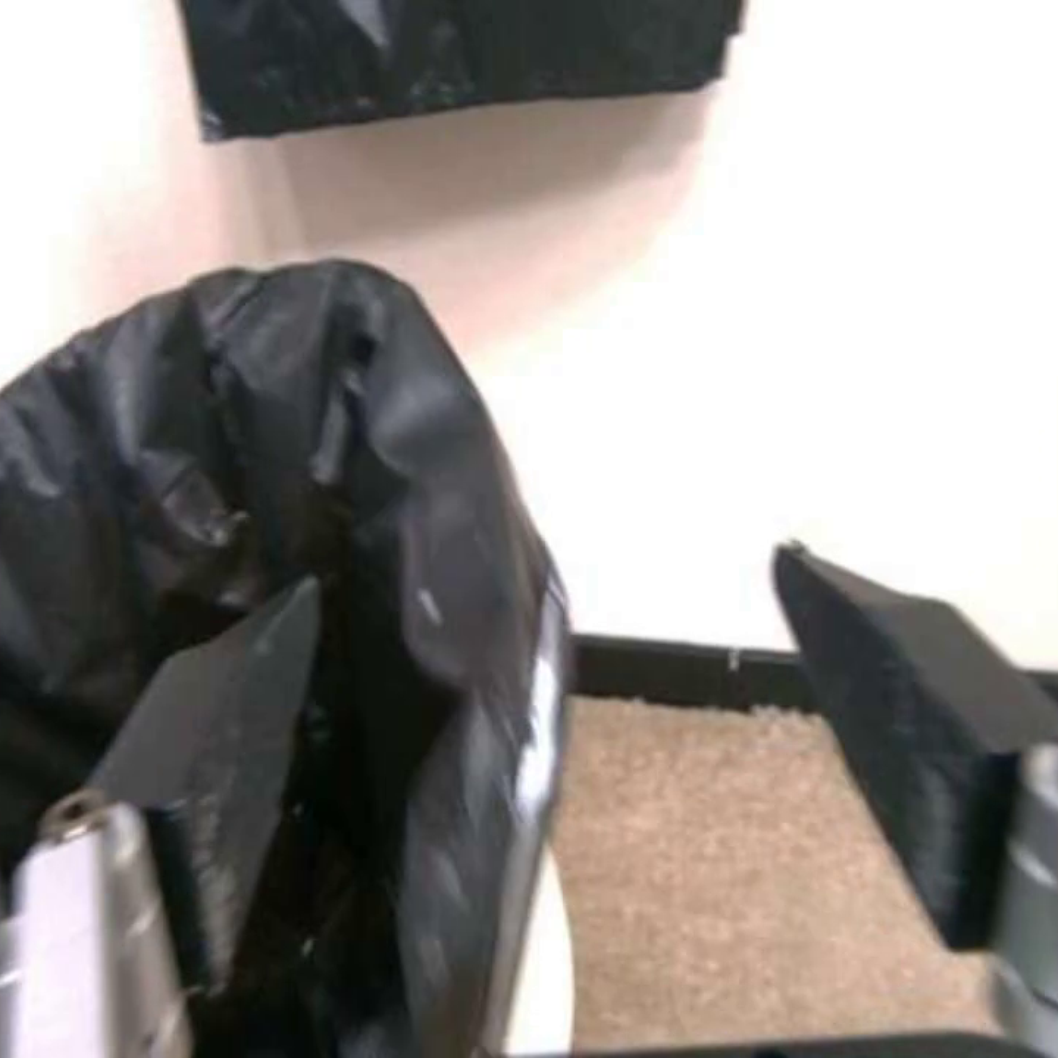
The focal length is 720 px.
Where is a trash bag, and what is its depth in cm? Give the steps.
Position in the image: (279, 63)
Opposite edges: (194, 69), (720, 69)
Span in the image = 720 - 194 = 526 px
Real span ≈ 30.8 cm
Distance = focal length · real span / span in the image = 720 · 30.8 / 526 = 42.2 cm
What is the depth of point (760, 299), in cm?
51.5
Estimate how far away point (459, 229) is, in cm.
52.8
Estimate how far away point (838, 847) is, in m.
0.576
